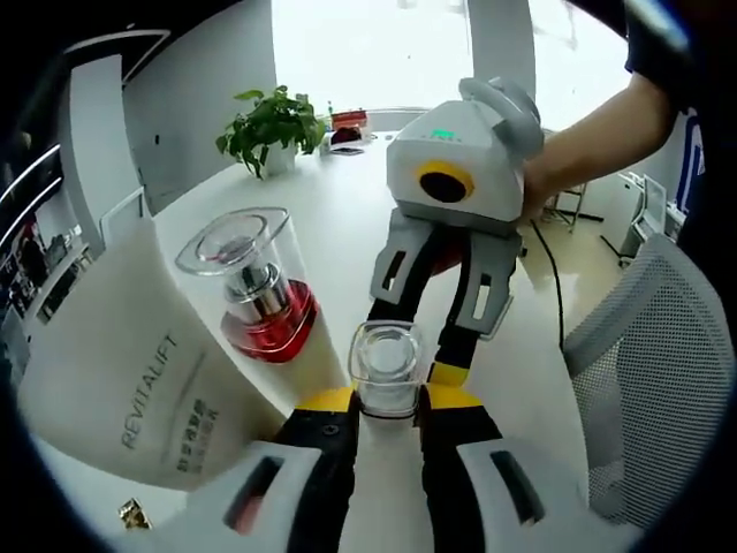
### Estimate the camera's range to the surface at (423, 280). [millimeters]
roughly 162 millimeters

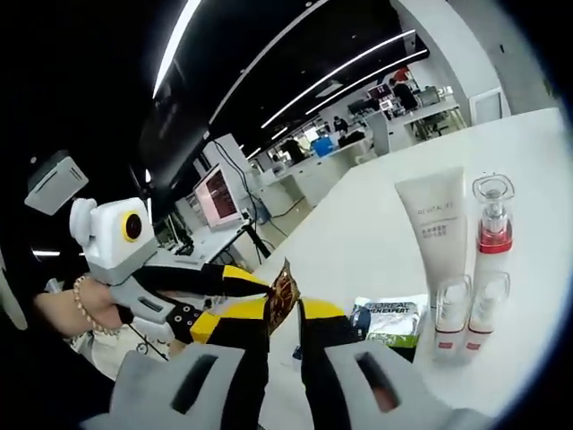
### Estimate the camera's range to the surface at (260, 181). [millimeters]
roughly 3832 millimeters

